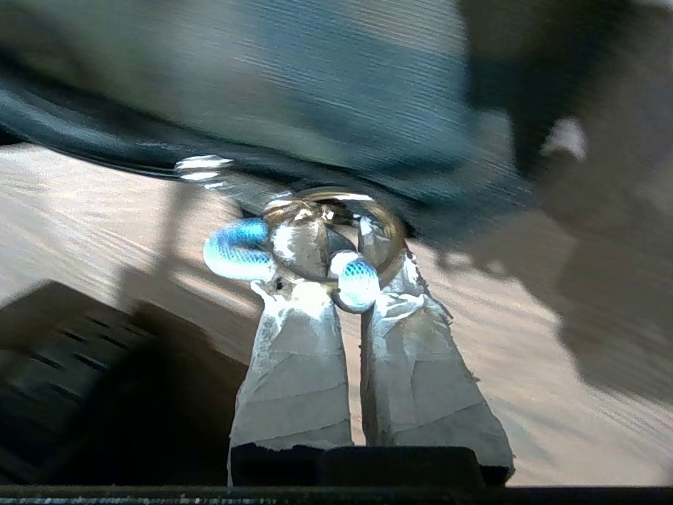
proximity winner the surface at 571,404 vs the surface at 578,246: surface at 578,246
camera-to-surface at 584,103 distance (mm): 242
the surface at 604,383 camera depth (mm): 300
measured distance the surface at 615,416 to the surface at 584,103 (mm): 199
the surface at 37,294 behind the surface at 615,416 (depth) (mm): 137
